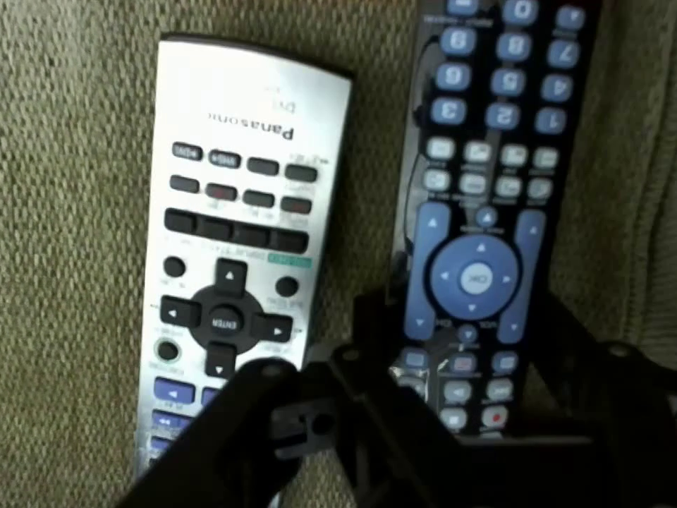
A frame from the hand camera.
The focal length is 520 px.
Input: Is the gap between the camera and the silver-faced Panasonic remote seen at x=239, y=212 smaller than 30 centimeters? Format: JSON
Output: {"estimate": true}
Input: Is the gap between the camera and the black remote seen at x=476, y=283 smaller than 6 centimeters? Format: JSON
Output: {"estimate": false}
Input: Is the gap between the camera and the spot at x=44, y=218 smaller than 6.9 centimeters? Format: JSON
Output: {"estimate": false}
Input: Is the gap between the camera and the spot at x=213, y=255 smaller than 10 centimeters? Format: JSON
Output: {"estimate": false}
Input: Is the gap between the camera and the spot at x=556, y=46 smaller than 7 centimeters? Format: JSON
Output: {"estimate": false}
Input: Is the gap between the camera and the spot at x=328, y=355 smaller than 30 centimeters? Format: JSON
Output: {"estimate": true}
